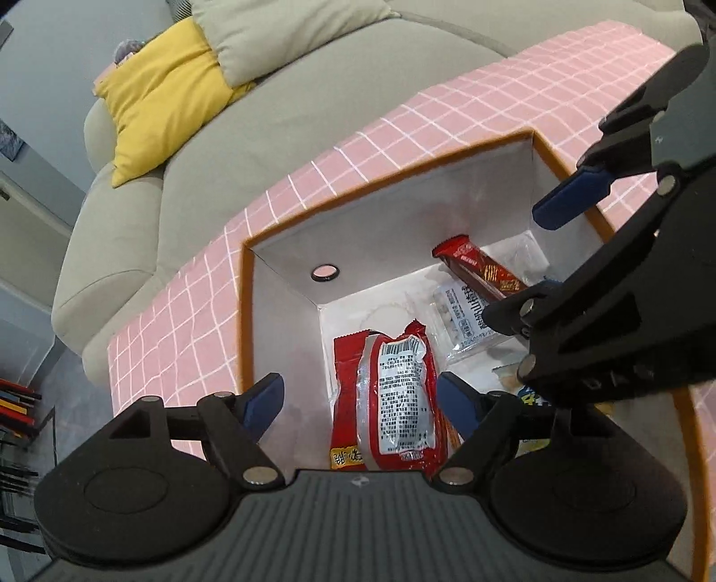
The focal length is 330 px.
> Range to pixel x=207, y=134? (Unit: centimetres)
60.1
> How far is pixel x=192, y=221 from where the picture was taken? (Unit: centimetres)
49.4
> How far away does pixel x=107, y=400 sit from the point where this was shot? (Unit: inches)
40.2
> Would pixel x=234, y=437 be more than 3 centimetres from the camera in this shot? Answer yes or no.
Yes
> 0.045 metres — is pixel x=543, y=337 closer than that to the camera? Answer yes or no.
No
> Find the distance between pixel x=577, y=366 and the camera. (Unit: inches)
2.5
